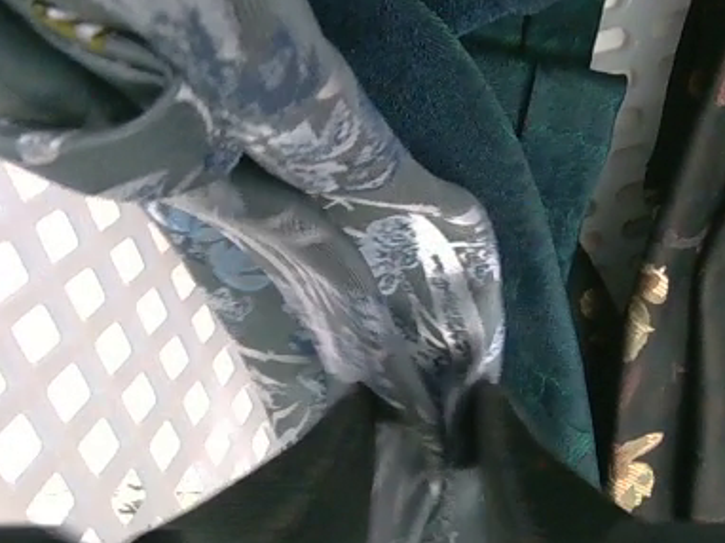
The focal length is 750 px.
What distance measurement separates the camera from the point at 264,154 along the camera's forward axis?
0.313 feet

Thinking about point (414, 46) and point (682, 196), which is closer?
point (414, 46)

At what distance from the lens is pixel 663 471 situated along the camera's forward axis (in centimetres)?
16.2

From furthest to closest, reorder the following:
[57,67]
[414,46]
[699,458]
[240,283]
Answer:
[699,458]
[240,283]
[414,46]
[57,67]

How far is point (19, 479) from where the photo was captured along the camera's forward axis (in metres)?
0.110

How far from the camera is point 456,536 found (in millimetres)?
135

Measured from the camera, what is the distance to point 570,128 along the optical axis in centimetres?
14.7

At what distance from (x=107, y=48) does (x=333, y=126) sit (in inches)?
1.07

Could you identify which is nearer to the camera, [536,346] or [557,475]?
[557,475]

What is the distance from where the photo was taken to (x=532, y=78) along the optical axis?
5.55 inches

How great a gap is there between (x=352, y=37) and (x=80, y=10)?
42 millimetres

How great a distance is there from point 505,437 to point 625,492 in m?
0.068

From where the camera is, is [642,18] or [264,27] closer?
[264,27]

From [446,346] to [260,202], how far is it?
3.8 centimetres

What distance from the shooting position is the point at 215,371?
0.519ft

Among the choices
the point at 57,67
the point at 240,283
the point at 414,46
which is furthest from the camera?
the point at 240,283

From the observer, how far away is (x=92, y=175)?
0.085 m

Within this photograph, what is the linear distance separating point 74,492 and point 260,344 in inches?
1.59

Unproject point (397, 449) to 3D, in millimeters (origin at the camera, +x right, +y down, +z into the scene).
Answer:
(6, 31, 131)

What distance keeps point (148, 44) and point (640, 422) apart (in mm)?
126

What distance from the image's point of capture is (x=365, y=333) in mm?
120

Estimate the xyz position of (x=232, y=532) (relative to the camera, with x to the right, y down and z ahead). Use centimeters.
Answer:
(-1.3, 2.7, 7.8)

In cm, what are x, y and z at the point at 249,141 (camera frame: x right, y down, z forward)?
(-1.3, -1.5, 9.2)
